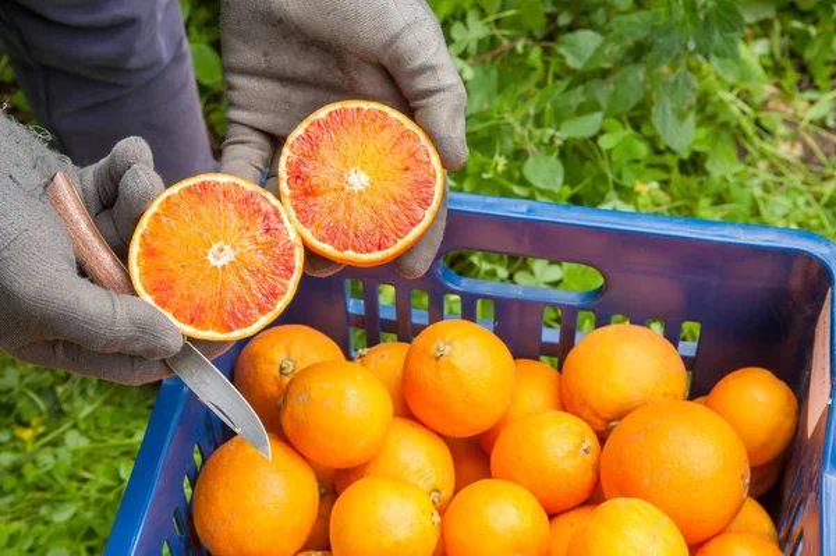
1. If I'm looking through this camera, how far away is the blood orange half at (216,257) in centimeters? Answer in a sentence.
That's 69.3cm.
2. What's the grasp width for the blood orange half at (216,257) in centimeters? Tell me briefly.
Somewhere near 8.0cm.
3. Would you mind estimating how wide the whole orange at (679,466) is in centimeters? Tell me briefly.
Probably around 6.9cm.
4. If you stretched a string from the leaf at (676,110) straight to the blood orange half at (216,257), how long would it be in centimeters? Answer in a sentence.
I get 43.0cm.
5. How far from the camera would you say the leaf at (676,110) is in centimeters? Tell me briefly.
About 100.1cm from the camera.
